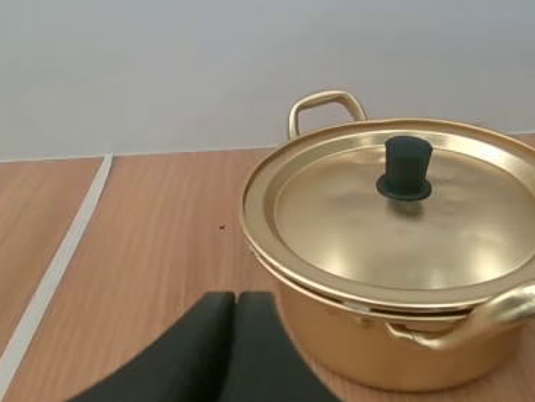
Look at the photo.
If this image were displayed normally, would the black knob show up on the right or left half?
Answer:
Right.
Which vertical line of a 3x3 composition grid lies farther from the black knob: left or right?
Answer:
Left.
